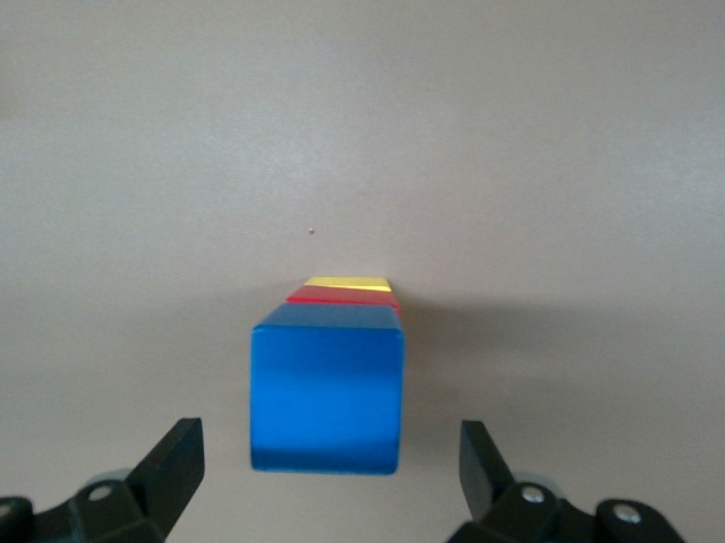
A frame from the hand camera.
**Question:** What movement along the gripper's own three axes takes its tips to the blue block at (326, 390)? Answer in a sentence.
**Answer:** The move is 0.1 cm to the left, 2.6 cm up and 2.5 cm back.

